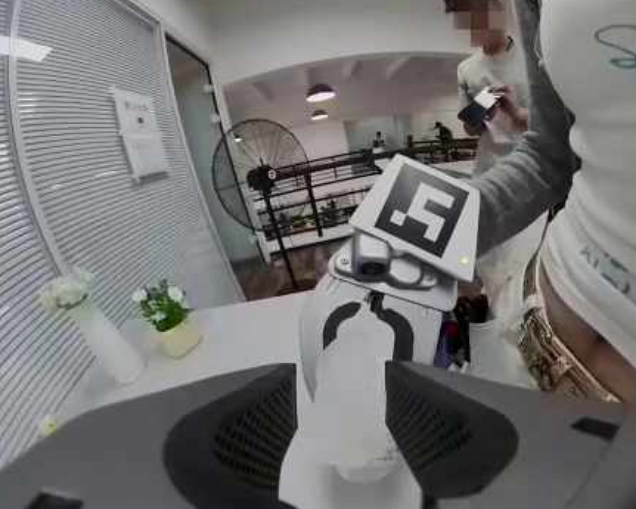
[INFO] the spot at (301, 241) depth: 339 cm
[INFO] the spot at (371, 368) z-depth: 38 cm
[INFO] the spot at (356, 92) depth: 328 cm
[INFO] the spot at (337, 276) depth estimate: 16 cm
